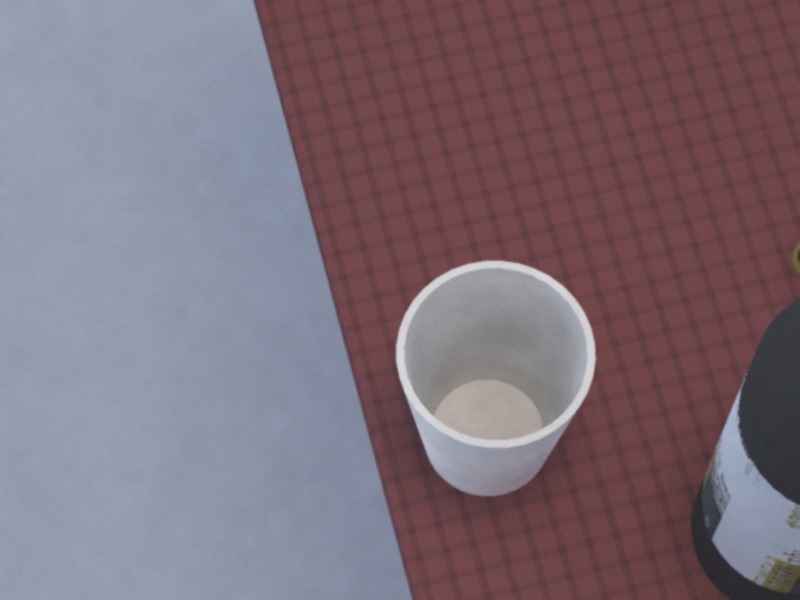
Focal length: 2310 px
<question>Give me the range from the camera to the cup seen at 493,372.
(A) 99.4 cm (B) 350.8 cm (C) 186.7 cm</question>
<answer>A</answer>
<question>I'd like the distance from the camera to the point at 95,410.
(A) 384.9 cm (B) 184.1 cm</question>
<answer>B</answer>
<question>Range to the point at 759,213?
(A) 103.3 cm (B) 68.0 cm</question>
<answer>A</answer>
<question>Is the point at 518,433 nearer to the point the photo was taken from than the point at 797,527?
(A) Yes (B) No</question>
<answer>B</answer>
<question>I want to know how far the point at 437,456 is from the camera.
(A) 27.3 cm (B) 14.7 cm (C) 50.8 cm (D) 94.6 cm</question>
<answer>D</answer>
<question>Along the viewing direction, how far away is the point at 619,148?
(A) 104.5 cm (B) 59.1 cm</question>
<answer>A</answer>
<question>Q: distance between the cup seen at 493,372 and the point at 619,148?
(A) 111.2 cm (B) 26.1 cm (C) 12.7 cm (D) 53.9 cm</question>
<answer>C</answer>
